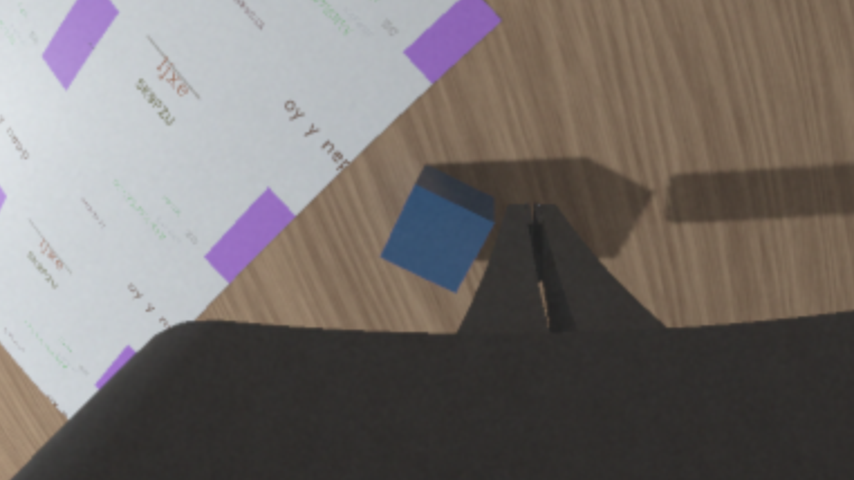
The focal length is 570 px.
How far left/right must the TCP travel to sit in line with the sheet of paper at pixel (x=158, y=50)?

13.5 centimeters to the left or so.

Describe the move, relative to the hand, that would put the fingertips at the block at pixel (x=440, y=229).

Looks like 2.7 centimeters to the left, 0.0 centimeters up and 0.0 centimeters back.

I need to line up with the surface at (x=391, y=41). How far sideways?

Close to 4.5 centimeters to the left.

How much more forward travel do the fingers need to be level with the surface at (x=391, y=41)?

I'd say 2.6 centimeters.

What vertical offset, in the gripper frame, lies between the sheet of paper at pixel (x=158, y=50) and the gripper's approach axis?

It's 5.6 centimeters up.

